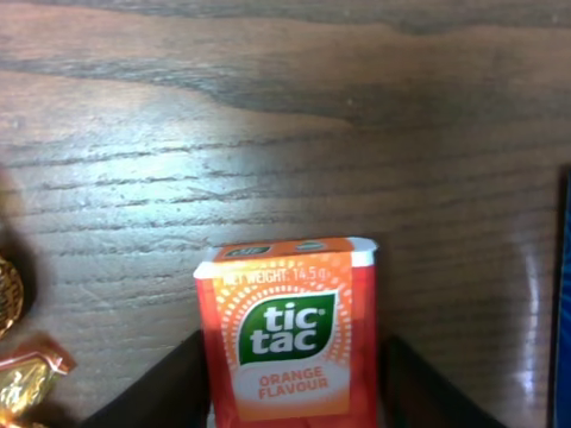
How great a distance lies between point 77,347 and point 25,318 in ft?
0.05

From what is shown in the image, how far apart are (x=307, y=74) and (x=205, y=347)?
0.07m

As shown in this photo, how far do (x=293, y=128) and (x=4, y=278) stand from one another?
0.250 ft

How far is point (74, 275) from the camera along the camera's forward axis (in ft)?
0.32

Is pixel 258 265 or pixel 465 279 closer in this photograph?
pixel 258 265

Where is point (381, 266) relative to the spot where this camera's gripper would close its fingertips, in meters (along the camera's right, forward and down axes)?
(0.023, 0.001, -0.023)

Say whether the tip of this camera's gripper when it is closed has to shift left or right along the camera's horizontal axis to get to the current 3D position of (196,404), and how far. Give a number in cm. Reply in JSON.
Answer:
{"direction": "left", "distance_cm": 1.6}

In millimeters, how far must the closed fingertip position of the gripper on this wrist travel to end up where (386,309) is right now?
27

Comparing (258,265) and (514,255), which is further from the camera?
(514,255)

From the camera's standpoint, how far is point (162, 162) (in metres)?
0.09

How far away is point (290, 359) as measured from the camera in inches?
3.16

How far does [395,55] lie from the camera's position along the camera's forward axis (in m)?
0.09

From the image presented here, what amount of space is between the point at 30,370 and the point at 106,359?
17mm

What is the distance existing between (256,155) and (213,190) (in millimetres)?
14

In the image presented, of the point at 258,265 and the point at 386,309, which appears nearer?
the point at 258,265

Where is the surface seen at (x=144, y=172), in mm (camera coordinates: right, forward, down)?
(-34, 93, -10)

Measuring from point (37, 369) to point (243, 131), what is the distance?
78mm

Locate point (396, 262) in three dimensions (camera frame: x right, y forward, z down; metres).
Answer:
(0.028, 0.098, 0.012)

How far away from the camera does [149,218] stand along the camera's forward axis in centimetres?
9.5

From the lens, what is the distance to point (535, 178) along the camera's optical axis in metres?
0.10

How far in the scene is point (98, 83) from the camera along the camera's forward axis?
3.55 inches

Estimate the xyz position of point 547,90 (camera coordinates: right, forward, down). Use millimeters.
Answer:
(64, 93, -30)

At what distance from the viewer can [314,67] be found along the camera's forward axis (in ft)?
0.30

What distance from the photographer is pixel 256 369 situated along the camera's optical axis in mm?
80
